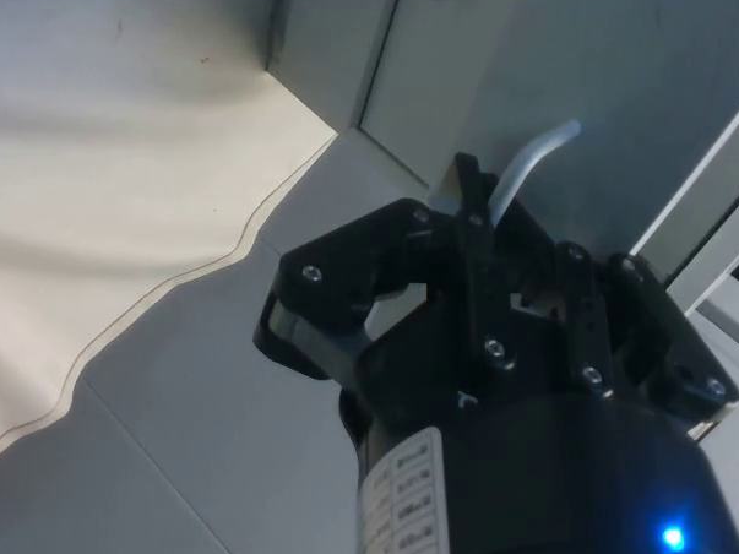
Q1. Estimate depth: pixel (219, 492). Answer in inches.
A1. 48

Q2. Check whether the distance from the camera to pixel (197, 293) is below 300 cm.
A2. yes

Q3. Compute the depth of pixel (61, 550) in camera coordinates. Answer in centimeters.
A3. 123

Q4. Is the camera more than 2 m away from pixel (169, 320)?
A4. no

